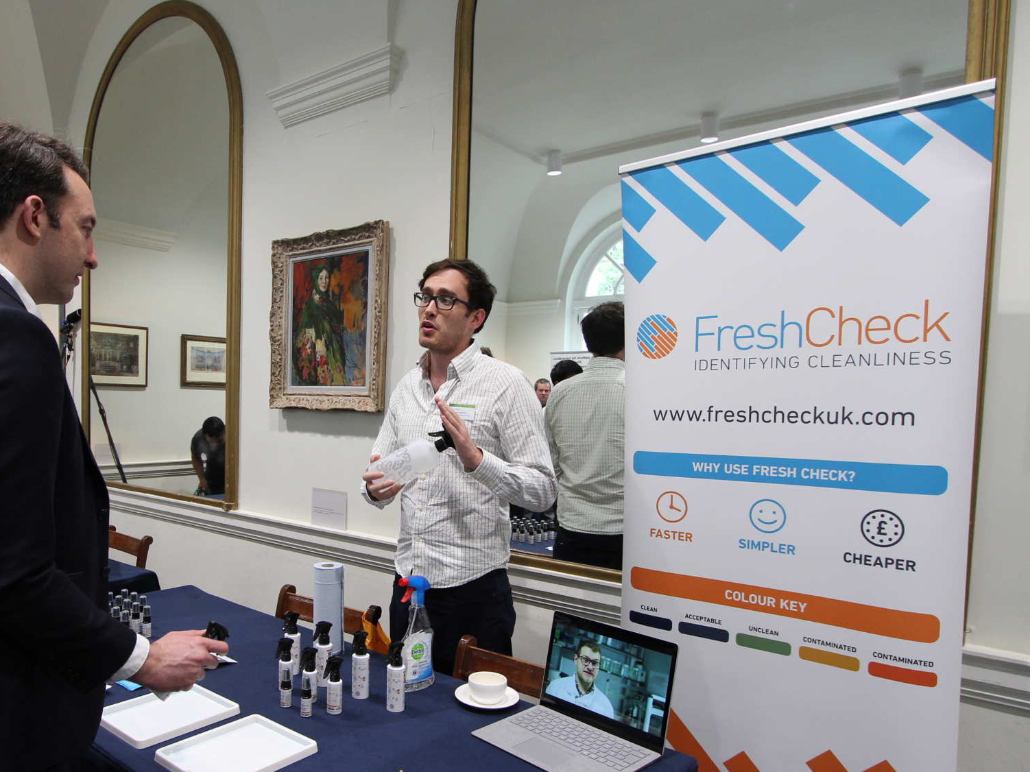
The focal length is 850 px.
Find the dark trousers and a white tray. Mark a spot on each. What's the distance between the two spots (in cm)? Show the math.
Dark trousers: at (461, 616), depth ~ 211.2 cm
White tray: at (235, 754), depth ~ 140.5 cm
Offset in the image plane ~ 44.3 cm
Depth offset = 211.2 - 140.5 = 70.7 cm
Straight-line distance = sqrt(offset in the image plane**2 + depth offset**2) = sqrt(44.3**2 + 70.7**2) = 83.4 cm
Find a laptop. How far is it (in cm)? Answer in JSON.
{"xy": [594, 705], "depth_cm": 155.0}
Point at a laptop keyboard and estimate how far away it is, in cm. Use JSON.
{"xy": [581, 738], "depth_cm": 149.0}
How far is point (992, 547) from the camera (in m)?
1.815
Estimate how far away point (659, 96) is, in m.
2.369
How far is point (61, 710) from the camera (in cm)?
117.9
